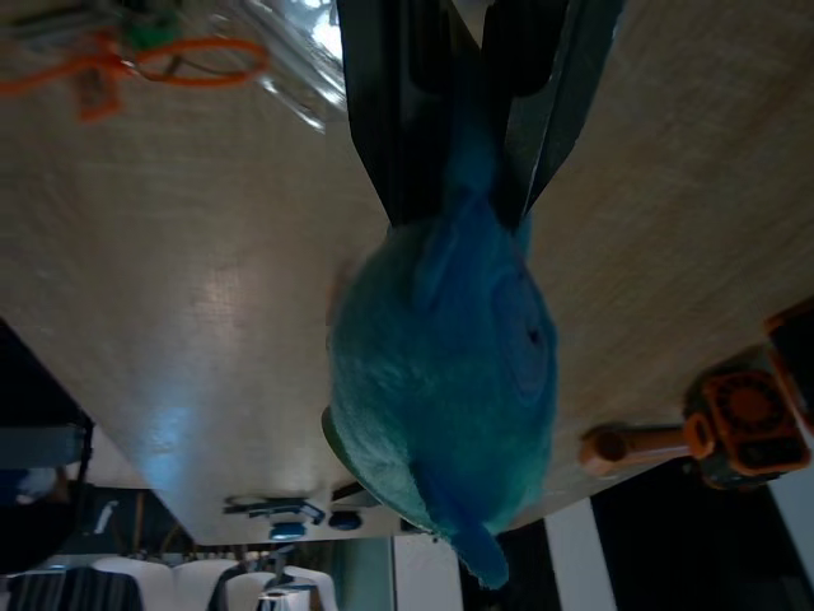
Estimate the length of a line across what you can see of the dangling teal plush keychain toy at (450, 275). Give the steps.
Physical size: about 7.0 cm
Opposite edges: (429, 531), (468, 65)
Size in the image = sqrt((468 - 429)^2 + (531 - 65)^2) = 468 px
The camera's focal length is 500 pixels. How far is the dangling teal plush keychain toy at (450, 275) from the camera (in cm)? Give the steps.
Depth = focal length * physical size / size in the image = 500 * 7.0 / 468 = 7.5 cm
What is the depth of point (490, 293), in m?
0.07
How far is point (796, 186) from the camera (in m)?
0.24
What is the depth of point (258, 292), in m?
0.27
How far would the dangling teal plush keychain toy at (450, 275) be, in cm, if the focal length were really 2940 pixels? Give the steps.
Depth = focal length * physical size / size in the image = 2940 * 7.0 / 468 = 44.0 cm
